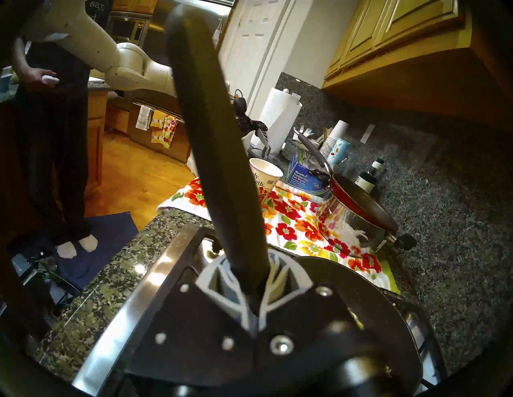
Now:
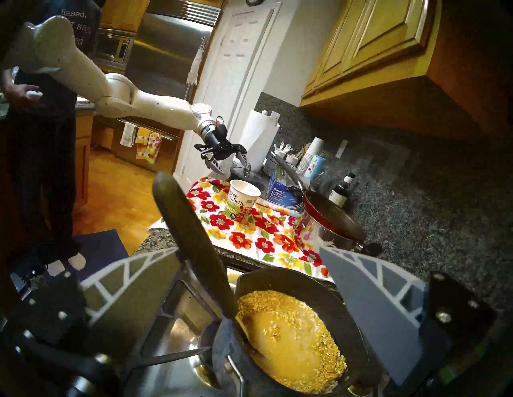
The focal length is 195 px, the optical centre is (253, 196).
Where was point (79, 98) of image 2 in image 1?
[92, 78]
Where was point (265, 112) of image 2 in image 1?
[286, 90]
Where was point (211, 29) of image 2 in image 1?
[229, 9]
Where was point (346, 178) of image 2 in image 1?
[375, 164]
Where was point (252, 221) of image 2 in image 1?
[272, 205]
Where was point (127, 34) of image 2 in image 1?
[142, 16]
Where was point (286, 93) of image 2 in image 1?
[307, 75]
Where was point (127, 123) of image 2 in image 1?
[142, 106]
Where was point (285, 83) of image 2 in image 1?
[307, 64]
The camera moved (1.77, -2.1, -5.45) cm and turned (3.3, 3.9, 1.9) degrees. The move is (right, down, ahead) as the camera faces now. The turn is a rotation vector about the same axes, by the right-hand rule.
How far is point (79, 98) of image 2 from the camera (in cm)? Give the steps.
Match in image 1: (92, 78)
Lens distortion: too large to triangulate
Depth ≈ 104.7 cm
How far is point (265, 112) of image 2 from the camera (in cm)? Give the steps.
Match in image 1: (286, 90)
Lens distortion: small
With the camera's turn undone = (286, 90) rotated by (-3.3, -3.9, -1.9) degrees = (269, 104)
Shift in y = 104 - 112 = -8 px, too small to triangulate
Depth ≈ 98.3 cm
